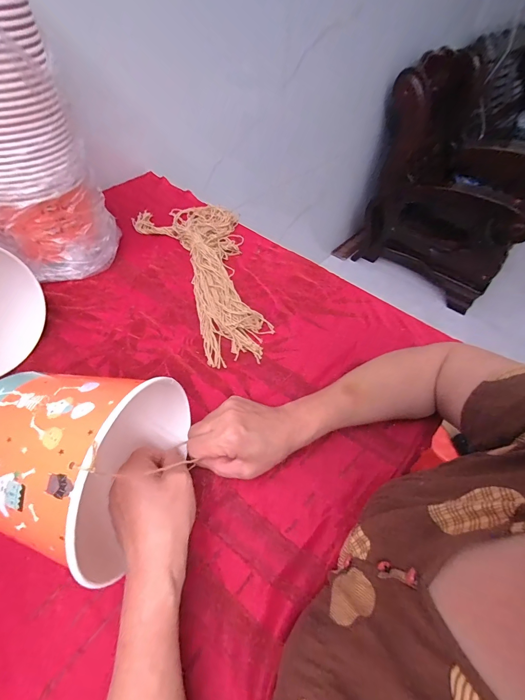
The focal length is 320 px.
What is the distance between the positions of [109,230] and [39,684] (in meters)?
0.58

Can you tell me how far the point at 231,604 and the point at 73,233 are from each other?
0.53 m

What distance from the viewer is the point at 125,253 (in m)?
0.59

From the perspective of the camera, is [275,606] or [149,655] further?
[275,606]

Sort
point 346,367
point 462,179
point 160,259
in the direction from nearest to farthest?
point 346,367 → point 160,259 → point 462,179

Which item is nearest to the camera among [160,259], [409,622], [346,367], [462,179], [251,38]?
[409,622]

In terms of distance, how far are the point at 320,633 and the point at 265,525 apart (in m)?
0.11

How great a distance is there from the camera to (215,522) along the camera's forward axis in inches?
13.05

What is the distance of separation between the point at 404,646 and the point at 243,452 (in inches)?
7.15

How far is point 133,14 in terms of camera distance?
1.04 m

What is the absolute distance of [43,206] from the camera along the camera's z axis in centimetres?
45.6

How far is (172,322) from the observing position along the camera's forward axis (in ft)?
1.62

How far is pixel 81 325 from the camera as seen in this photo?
47.9 cm

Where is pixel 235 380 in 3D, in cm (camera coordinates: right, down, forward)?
(-3.7, 4.1, 43.8)

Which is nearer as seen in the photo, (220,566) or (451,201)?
(220,566)

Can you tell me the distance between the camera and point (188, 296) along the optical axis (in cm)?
53.3

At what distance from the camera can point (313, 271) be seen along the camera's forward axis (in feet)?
1.95

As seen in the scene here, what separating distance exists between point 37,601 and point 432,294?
201.4 centimetres

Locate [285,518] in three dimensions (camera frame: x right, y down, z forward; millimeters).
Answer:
(24, 176, 338)

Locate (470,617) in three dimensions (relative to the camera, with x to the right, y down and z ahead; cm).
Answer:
(11.6, 14.8, 17.9)

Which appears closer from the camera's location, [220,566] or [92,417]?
[92,417]

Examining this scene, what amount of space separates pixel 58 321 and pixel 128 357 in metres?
0.13

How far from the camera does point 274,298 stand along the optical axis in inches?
21.43
